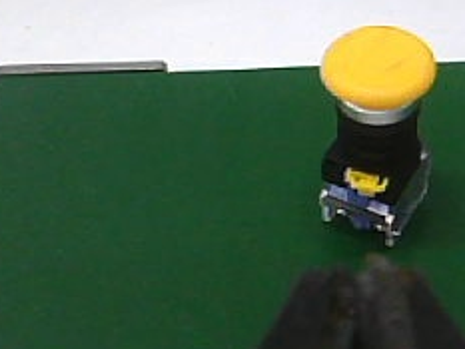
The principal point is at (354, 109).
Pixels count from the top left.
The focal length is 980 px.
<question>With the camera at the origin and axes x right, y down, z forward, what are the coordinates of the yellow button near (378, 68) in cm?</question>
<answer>0.7, -1.3, 31.9</answer>
